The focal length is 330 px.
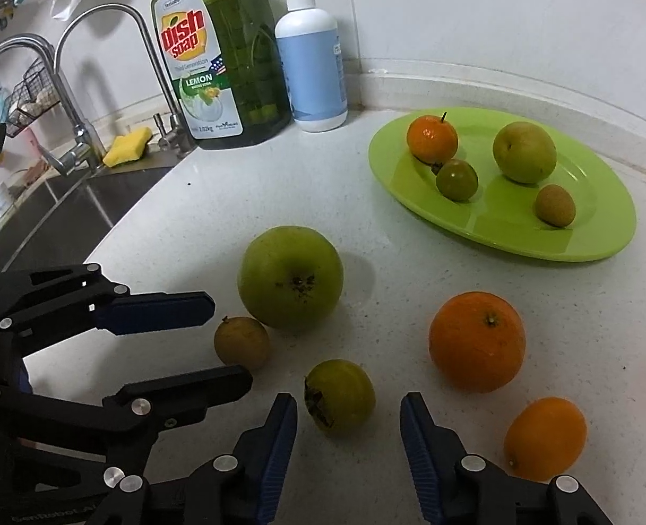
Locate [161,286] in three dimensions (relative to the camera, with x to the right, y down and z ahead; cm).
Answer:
(-11.2, 1.3, 20.7)

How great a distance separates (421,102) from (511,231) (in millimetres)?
230

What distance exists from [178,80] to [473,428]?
38.5 cm

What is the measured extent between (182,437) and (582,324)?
0.22 m

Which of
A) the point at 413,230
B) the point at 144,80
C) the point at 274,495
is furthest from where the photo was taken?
the point at 144,80

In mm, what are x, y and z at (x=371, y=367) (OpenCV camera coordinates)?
(22, 47, 143)

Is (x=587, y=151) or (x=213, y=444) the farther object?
(x=587, y=151)

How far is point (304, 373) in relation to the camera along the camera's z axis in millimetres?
146

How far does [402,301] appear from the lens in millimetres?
165

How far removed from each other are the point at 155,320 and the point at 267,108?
0.26m

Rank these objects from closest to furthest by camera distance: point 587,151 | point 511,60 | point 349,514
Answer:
point 349,514 → point 587,151 → point 511,60

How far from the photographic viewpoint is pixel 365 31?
0.995 ft

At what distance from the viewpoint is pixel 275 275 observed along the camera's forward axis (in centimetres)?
13.6

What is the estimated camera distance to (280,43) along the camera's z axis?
0.864 feet

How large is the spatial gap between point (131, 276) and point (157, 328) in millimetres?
108

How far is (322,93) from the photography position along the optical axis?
0.962 ft

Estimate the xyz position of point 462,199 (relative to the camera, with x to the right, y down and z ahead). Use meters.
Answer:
(0.091, -0.044, 0.200)

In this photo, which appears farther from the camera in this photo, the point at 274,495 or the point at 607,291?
the point at 607,291

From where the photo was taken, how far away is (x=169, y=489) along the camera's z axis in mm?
60

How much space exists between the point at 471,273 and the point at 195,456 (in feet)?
0.57

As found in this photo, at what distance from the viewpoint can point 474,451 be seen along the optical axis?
0.11 m

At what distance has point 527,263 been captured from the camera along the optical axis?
169 mm
